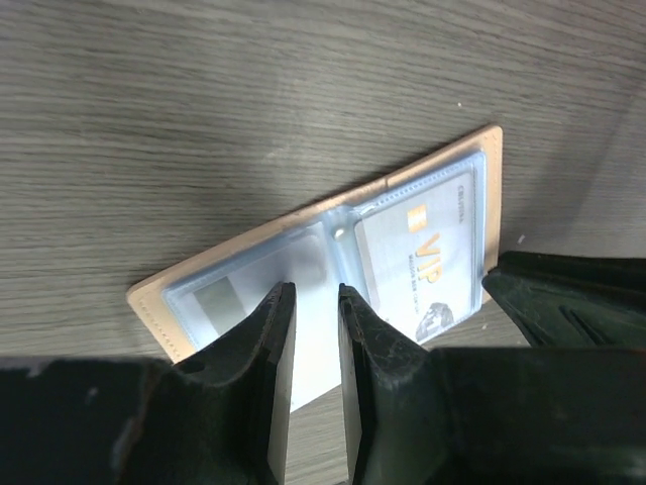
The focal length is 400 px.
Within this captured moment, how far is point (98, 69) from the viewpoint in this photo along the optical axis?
10.1cm

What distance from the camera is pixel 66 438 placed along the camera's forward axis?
3.0 centimetres

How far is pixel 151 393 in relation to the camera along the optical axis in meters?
0.034

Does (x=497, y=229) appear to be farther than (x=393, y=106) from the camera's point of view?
Yes

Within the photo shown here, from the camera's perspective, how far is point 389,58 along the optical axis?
5.17 inches

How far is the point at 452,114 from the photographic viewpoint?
6.03 inches

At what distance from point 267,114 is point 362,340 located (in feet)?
0.250

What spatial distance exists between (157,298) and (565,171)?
0.652 feet

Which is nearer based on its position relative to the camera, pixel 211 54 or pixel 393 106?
pixel 211 54

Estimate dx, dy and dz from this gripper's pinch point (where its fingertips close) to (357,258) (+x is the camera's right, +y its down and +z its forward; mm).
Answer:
(17, -13, 11)

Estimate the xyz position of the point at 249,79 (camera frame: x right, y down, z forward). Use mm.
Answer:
(-22, -49, 117)

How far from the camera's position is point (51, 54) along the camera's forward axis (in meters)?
0.096

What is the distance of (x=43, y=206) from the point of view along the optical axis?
0.366ft

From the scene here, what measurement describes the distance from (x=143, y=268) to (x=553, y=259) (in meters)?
0.181

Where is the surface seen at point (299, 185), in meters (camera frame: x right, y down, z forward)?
(-0.009, -0.021, 0.142)

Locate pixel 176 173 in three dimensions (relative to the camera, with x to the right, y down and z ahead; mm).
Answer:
(-46, -22, 122)

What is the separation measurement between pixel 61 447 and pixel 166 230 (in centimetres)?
10.7

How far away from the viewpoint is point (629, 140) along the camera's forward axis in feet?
0.684

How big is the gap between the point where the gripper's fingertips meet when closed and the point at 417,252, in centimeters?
5.2

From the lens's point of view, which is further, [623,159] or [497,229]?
[623,159]

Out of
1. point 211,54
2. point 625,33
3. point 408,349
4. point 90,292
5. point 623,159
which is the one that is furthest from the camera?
point 623,159

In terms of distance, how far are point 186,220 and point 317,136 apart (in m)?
0.052

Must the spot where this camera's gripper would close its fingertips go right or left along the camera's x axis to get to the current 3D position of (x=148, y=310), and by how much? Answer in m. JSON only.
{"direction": "left", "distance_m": 0.058}

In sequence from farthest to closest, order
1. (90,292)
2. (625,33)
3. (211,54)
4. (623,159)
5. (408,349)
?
(623,159) → (625,33) → (90,292) → (211,54) → (408,349)

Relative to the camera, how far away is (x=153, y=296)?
13.7cm

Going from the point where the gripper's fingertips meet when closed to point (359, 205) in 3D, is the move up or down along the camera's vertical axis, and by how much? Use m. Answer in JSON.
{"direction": "up", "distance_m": 0.033}

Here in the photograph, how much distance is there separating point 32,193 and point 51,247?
0.057 feet
